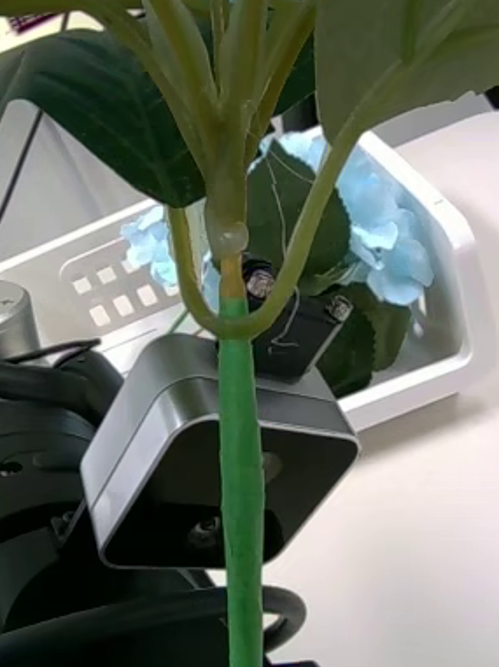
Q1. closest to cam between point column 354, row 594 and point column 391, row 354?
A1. point column 354, row 594

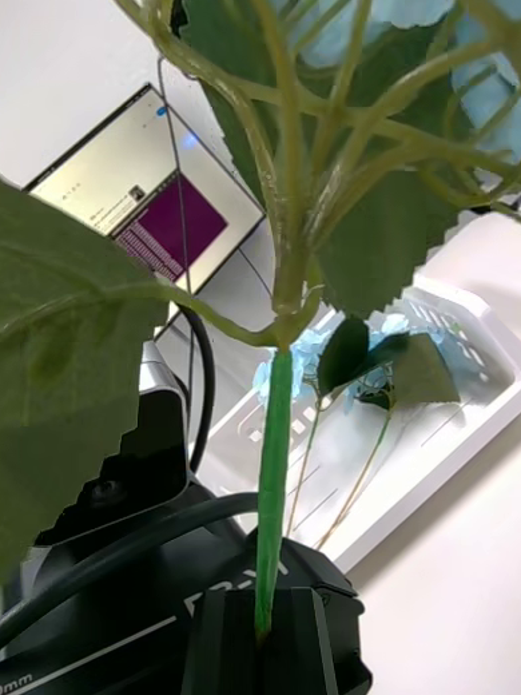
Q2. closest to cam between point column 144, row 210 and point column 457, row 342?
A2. point column 457, row 342

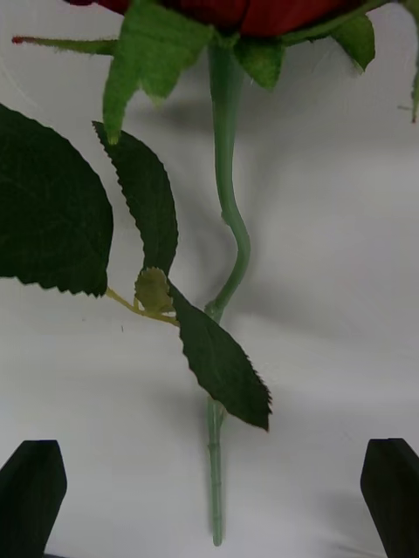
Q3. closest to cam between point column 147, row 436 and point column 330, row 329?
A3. point column 330, row 329

